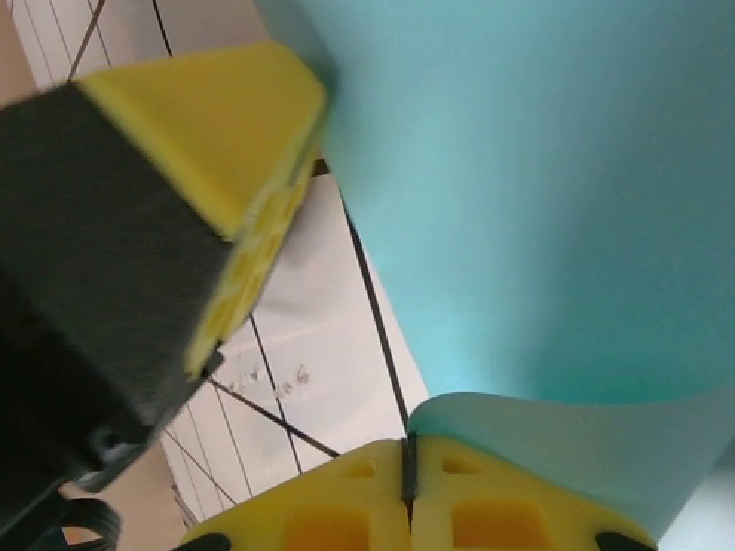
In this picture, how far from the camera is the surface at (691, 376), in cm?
8.2 cm.

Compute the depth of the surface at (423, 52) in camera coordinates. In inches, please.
4.2 in.

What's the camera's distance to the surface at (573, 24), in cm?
8.0 cm.

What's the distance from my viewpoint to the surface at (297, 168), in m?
0.119 m.

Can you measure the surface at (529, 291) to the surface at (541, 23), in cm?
4.5 cm.

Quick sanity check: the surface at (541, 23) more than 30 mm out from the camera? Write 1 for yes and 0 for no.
1

